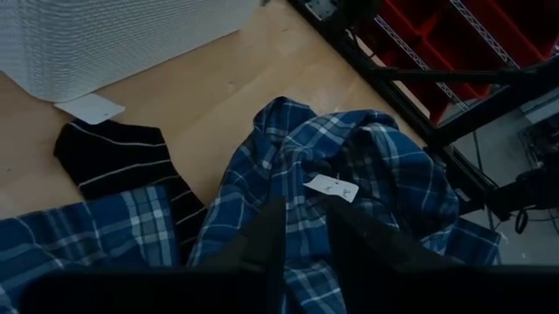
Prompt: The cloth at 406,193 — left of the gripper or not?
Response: no

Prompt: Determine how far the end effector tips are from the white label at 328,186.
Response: approximately 4.4 inches

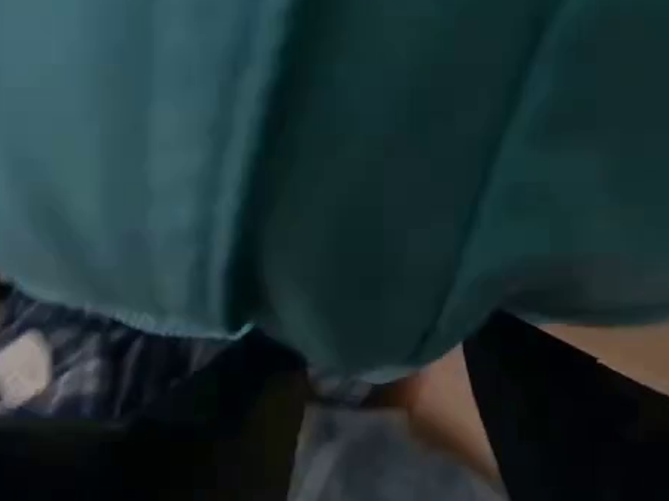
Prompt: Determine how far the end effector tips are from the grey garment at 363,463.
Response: approximately 5.6 inches

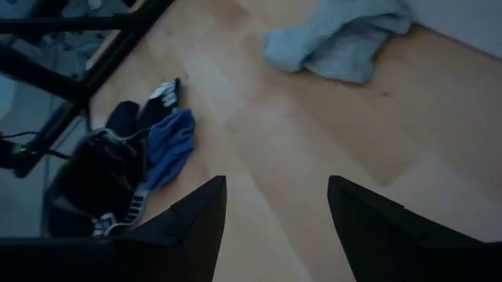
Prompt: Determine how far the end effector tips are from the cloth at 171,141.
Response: approximately 9.4 inches

